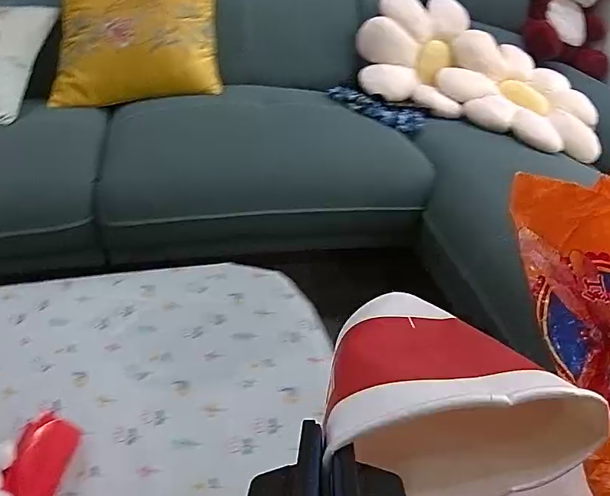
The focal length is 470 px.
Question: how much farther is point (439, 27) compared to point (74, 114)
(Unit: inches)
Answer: Point (439, 27) is farther by 14.6 inches.

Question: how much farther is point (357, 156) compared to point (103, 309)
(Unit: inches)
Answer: Point (357, 156) is farther by 20.4 inches.

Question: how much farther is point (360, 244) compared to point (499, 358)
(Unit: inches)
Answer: Point (360, 244) is farther by 37.5 inches.

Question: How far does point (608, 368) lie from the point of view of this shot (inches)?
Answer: 6.0 inches from the camera.

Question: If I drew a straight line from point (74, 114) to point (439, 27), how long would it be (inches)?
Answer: They're about 43.5 inches apart.

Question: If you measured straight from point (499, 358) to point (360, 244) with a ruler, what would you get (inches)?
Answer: It comes to 37.6 inches.

